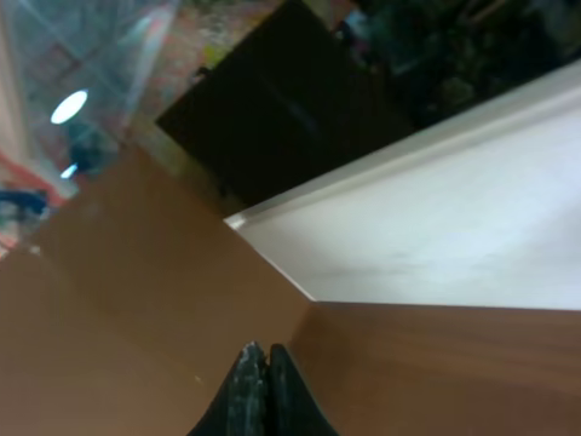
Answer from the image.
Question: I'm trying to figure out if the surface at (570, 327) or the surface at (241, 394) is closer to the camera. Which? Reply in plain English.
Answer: That's the surface at (241, 394).

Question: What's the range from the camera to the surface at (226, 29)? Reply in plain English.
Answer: About 114.9 inches from the camera.

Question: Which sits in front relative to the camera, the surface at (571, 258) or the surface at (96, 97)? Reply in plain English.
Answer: The surface at (571, 258), I think.

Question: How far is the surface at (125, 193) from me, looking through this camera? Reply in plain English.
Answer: It's roughly 42.9 inches from the lens.

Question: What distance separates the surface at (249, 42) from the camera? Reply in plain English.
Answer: About 53.3 inches from the camera.

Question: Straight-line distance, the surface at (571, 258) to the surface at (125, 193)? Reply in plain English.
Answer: I get 40.2 inches.

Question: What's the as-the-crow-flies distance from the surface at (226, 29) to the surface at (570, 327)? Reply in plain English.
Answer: That's roughly 114.8 inches.

